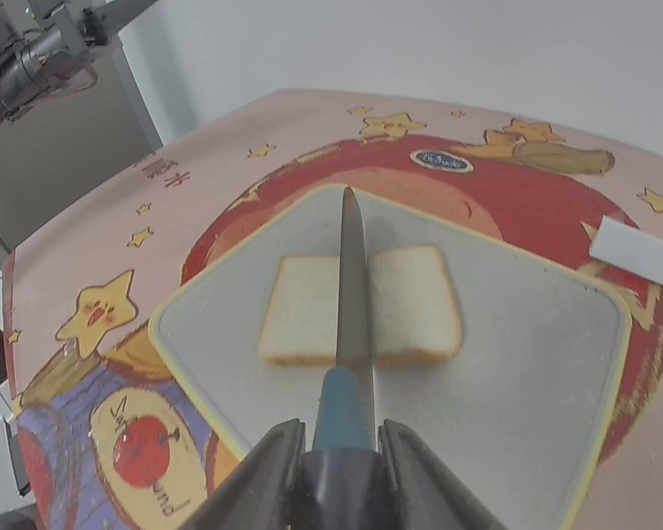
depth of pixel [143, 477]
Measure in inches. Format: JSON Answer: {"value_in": 5.2}
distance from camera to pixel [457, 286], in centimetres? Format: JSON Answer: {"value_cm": 18.2}
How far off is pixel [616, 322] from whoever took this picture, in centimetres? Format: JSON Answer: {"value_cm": 14.0}
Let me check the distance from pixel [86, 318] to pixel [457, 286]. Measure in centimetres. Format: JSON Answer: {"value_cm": 28.3}
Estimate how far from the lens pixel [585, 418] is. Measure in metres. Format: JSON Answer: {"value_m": 0.113}
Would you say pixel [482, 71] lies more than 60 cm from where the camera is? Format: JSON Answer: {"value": false}
